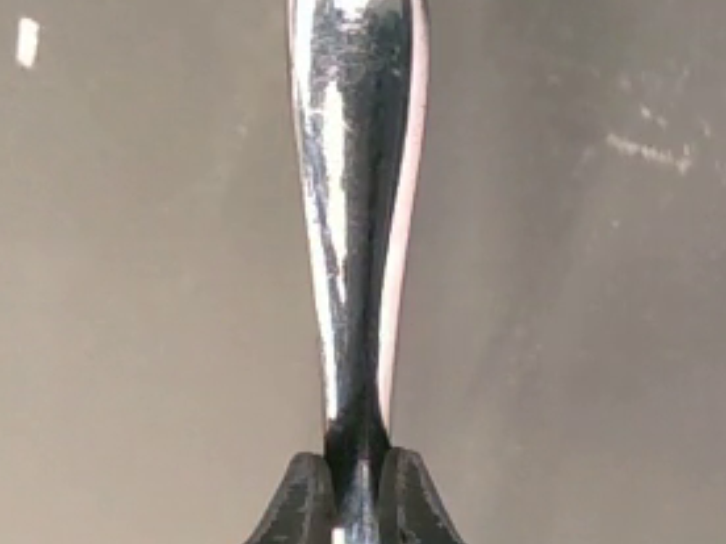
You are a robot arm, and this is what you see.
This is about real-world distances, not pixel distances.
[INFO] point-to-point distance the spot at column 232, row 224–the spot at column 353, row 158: 67 mm
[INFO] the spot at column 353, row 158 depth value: 122 mm
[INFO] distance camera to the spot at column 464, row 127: 174 mm
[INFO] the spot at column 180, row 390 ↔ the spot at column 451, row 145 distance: 71 mm
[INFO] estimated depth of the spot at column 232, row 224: 185 mm
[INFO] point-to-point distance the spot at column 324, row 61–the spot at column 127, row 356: 97 mm
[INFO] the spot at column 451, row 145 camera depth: 176 mm
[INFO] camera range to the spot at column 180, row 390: 199 mm
